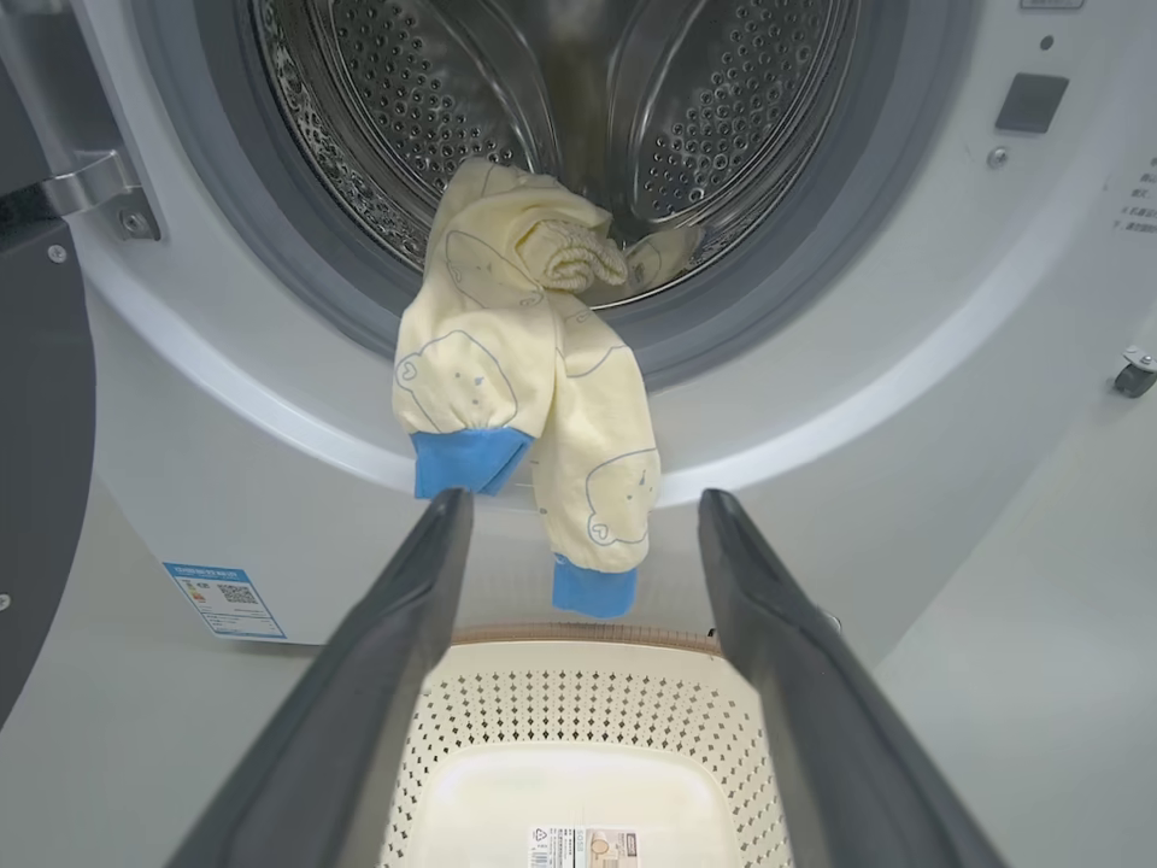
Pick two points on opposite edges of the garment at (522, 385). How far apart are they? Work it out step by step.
Real span ~ 13.8 cm
Opposite edges: (396, 363), (647, 408)
Span in pixels = sqrt((647 - 396)**2 + (408 - 363)**2) = 255 px
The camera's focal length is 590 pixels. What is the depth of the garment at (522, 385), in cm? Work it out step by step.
Distance from the camera = focal length * real span / span in pixels = 590 * 13.8 / 255 = 31.9 cm
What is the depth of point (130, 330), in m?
0.303
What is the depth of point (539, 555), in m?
0.414
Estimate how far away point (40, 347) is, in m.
0.238
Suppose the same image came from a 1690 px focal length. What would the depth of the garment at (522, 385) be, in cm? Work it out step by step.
Distance from the camera = focal length * real span / span in pixels = 1690 * 13.8 / 255 = 91.5 cm
